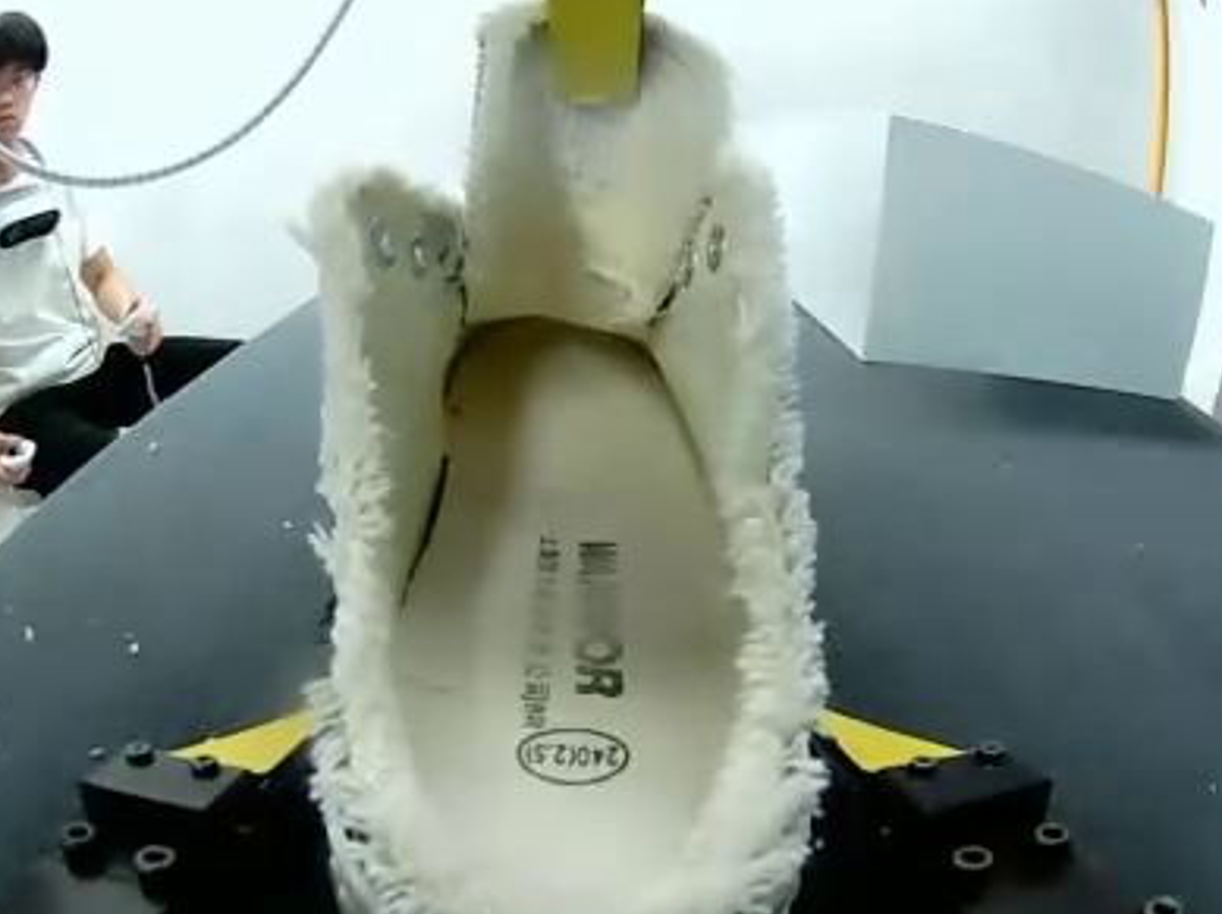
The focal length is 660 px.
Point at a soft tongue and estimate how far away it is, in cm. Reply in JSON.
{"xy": [582, 193], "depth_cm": 14.5}
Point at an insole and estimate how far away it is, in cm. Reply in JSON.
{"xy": [570, 626], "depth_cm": 12.0}
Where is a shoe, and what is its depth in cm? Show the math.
Position in the image: (570, 777)
Endpoints: (325, 532), (812, 525)
Size in pixels = sqrt((812 - 325)^2 + (532 - 525)^2) = 487 px
Actual size ≈ 7.1 cm
Distance from the camera = focal length * actual size / size in pixels = 660 * 7.1 / 487 = 9.6 cm
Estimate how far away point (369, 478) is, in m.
0.095
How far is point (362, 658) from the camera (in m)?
0.081
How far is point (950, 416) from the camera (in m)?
0.278
